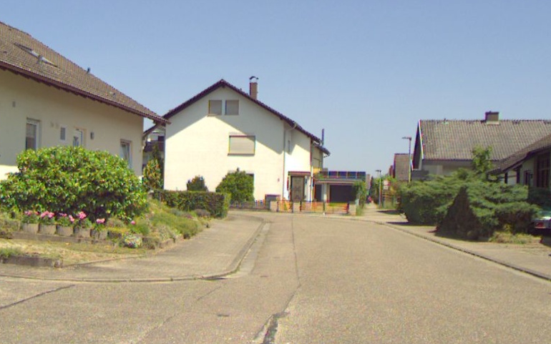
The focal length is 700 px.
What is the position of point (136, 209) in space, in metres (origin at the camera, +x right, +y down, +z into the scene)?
(-3.63, 0.95, 18.09)

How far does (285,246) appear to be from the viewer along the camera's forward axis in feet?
57.7

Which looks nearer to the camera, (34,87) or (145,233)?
(145,233)

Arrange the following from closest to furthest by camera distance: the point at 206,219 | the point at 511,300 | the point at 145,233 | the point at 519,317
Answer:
the point at 519,317
the point at 511,300
the point at 145,233
the point at 206,219

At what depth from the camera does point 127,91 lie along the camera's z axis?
29.3 meters

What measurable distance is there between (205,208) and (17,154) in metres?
12.4

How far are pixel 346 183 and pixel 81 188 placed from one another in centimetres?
5991

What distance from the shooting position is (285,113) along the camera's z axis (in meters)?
53.5

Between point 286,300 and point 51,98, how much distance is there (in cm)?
1435

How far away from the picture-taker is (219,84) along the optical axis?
5465cm

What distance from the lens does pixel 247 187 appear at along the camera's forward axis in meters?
52.1

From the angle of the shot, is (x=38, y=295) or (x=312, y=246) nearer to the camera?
(x=38, y=295)

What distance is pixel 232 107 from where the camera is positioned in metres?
54.5

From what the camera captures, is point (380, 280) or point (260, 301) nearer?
point (260, 301)

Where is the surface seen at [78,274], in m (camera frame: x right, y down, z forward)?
(-2.96, 1.50, 10.27)

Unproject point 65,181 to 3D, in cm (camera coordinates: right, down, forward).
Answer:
(-496, 20, 1611)

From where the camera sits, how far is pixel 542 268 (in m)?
15.3

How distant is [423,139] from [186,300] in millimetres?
48780

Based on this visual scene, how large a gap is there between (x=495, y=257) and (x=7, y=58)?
1254 centimetres

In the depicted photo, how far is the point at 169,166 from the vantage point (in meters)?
55.0

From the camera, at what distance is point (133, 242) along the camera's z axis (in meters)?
14.9

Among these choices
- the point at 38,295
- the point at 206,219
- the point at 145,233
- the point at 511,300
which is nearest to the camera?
the point at 38,295

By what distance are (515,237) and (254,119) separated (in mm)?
31465
